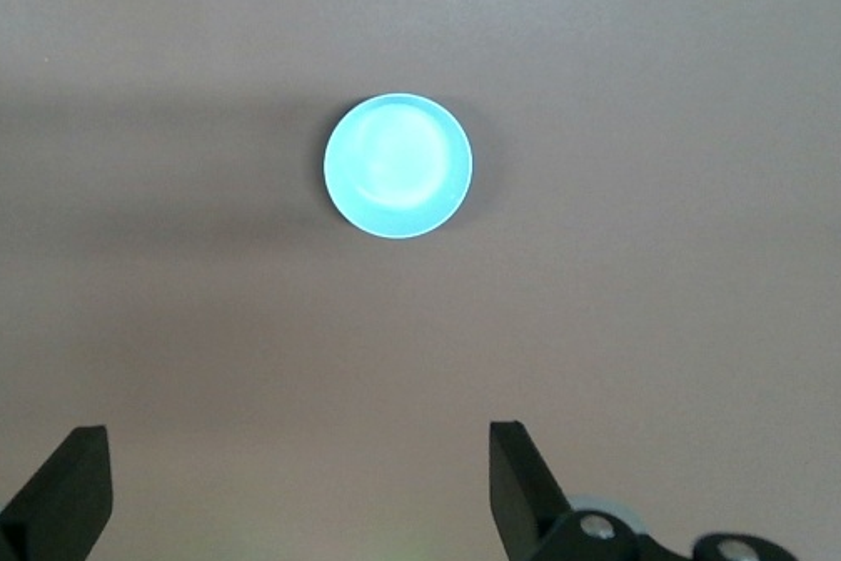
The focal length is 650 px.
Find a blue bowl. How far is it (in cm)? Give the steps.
Pixel: (397, 166)
Opposite edges: (322, 166), (473, 166)
Size in the image = 473 - 322 = 151 px
Real size ~ 12.7 cm
Distance from the camera = focal length * real size / size in the image = 650 * 12.7 / 151 = 54.7 cm
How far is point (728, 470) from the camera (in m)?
0.630
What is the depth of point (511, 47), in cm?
54.2
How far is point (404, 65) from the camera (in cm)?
55.0
